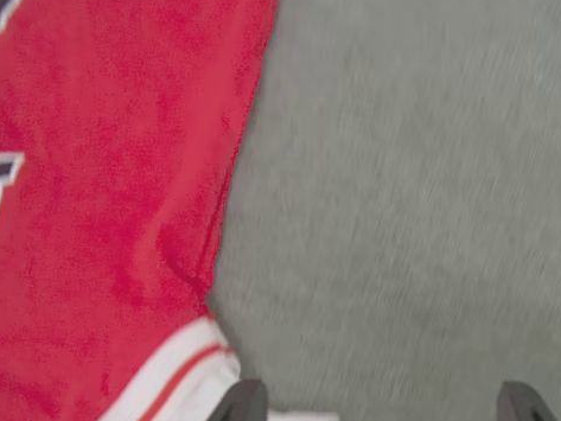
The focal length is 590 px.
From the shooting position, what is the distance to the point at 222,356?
0.195m

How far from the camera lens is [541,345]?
0.189 metres

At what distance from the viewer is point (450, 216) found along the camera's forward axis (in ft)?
0.680

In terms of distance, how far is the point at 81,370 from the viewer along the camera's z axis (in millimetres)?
207

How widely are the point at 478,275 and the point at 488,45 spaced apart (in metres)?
0.093

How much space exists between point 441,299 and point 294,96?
0.309ft

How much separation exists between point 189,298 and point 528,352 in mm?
119

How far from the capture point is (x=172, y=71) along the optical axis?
0.777 feet

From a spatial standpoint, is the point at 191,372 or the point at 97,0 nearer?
the point at 191,372

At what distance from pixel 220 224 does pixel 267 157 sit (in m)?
0.031

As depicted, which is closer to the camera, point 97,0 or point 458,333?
point 458,333

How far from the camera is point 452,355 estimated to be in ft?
0.629

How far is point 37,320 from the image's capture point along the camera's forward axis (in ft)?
0.707

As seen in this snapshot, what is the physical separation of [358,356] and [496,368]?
48 millimetres

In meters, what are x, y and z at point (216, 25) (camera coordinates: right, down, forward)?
(-0.023, -0.069, 0.240)

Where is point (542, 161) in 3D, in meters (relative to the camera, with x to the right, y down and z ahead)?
(0.097, -0.019, 0.211)

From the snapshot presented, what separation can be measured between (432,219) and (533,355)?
0.060m

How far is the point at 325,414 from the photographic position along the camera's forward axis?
192 millimetres

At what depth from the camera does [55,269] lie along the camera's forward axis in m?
0.220

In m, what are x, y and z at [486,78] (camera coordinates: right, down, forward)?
(0.079, -0.051, 0.224)
